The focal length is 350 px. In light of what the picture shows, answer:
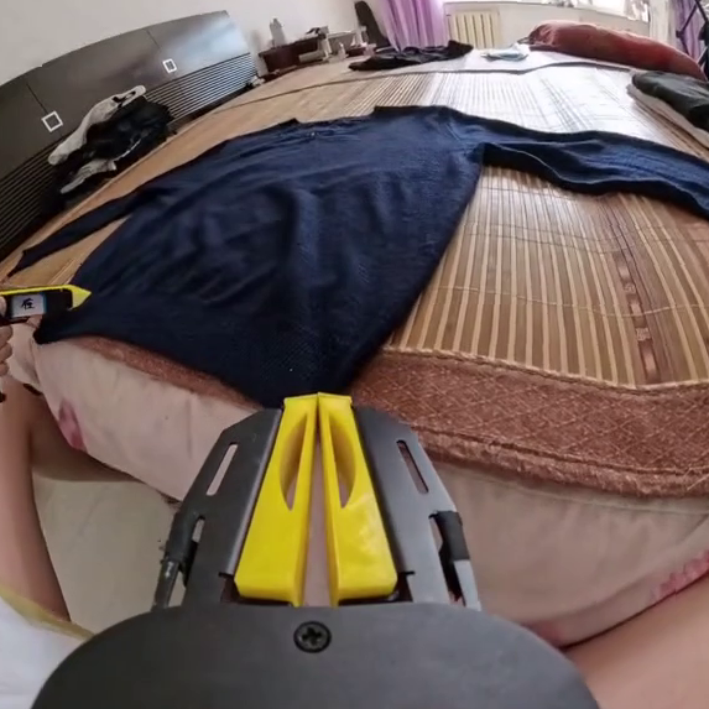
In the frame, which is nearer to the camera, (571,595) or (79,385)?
(571,595)

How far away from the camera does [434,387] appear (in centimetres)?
22.2

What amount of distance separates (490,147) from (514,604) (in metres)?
0.518

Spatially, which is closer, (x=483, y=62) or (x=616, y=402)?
(x=616, y=402)

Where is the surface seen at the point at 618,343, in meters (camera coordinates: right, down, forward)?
(0.194, -0.009, 0.217)

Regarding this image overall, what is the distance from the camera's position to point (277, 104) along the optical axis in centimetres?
99.5

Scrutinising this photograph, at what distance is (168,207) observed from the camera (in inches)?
20.96

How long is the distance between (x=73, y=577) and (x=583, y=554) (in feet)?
4.261

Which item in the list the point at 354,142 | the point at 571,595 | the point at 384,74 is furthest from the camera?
the point at 384,74

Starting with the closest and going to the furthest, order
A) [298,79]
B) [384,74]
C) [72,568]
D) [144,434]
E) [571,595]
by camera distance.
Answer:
1. [571,595]
2. [144,434]
3. [72,568]
4. [384,74]
5. [298,79]

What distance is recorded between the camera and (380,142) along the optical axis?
53.6 cm

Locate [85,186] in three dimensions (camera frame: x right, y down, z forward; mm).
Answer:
(-1035, -672, 1015)

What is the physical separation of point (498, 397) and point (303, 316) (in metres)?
0.166

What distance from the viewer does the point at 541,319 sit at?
244 millimetres

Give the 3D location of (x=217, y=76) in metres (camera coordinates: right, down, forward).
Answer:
(-0.872, -1.879, 1.782)

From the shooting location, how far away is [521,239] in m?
0.310

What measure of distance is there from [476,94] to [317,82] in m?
0.860

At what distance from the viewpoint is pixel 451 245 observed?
319mm

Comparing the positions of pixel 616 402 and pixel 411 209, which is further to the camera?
pixel 411 209

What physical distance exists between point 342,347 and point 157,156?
1144mm

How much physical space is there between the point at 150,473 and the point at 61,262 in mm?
545

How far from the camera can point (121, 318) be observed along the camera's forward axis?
34.3cm

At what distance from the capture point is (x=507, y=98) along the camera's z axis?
0.645 meters
